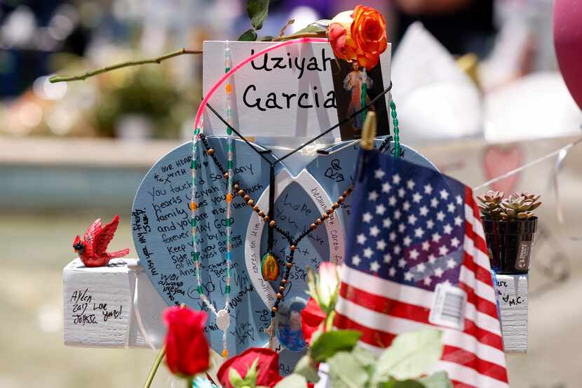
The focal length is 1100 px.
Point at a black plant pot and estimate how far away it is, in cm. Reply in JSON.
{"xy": [510, 244], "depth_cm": 132.1}
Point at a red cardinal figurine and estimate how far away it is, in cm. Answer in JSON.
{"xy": [97, 244], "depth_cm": 137.5}
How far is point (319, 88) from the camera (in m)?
1.342
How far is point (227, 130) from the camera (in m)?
1.350
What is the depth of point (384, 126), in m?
1.346
